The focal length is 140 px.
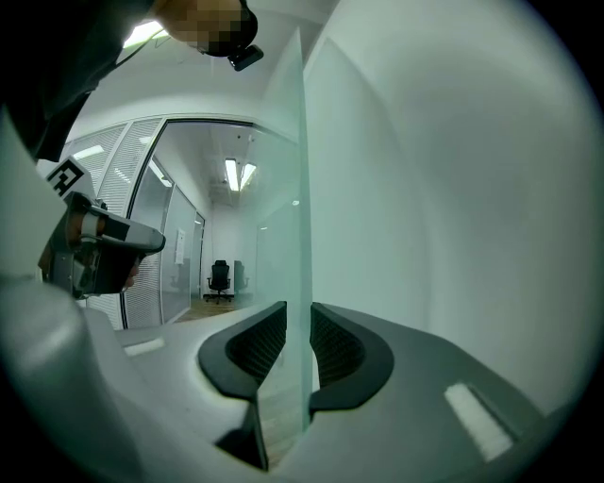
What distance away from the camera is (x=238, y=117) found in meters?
0.988

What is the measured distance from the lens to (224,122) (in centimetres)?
94.8

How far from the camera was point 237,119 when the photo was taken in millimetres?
982

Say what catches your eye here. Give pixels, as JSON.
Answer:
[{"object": "black office chair", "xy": [218, 278]}]

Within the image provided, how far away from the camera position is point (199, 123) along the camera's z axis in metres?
0.869

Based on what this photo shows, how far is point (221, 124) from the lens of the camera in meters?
0.958
